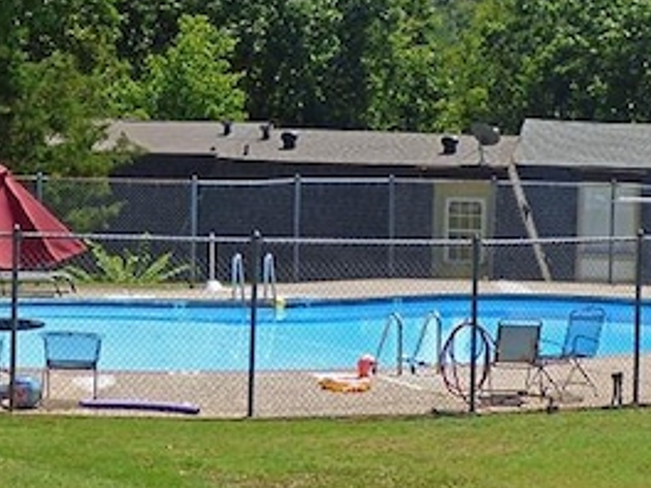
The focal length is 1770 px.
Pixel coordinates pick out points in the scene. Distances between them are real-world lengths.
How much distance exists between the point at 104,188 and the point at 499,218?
8.69 metres

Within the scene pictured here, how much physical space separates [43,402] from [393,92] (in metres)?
41.6

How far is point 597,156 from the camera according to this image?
38682 millimetres

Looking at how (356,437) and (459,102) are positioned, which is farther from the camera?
(459,102)

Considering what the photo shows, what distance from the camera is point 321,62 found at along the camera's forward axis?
56.1 m

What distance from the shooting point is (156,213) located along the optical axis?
36338 millimetres

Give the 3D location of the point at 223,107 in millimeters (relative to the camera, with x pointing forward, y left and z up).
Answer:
(48864, 2825, 3777)

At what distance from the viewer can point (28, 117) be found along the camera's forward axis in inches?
1412

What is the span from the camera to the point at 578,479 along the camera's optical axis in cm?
1515

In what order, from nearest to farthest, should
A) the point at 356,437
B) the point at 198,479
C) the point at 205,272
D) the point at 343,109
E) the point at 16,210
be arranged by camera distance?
the point at 198,479
the point at 356,437
the point at 16,210
the point at 205,272
the point at 343,109

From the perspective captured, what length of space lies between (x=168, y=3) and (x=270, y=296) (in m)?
26.5

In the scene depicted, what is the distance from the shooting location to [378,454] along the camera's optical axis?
1609 cm

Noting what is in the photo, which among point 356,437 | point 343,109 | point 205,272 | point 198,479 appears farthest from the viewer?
point 343,109

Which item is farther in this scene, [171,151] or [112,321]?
[171,151]

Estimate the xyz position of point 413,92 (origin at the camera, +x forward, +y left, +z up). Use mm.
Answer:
(61479, -3031, 5255)

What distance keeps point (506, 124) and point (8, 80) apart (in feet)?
104

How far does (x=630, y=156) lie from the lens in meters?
38.7

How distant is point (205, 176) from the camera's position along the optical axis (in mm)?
38039

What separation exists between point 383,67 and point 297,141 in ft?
63.1

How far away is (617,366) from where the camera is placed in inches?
930

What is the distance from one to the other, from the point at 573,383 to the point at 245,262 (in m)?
14.6

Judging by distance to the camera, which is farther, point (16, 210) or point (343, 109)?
point (343, 109)

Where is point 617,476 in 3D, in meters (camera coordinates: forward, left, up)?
(15.28, -2.51, -2.00)
